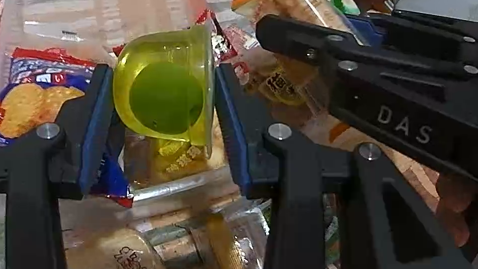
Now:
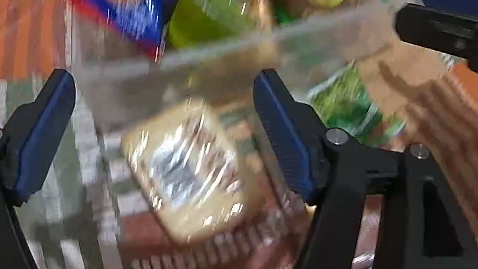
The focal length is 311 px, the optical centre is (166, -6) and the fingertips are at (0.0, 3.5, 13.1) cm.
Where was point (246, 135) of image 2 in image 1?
[188, 251]
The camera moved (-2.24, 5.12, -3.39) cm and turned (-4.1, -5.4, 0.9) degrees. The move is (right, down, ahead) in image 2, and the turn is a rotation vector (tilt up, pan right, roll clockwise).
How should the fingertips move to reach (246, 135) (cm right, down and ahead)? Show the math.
Same point in image 1: (188, 251)
Lens distortion: too large to triangulate
Estimated depth ~ 18.3 cm
Right of the camera ~ 5.2 cm
Down from the camera ~ 9.2 cm
From the fingertips = (right, down, depth) - fingertips = (5.2, 9.2, 18.3) - (0.0, 3.5, 13.1) = (5.2, 5.7, 5.2) cm
Between the fingers? no
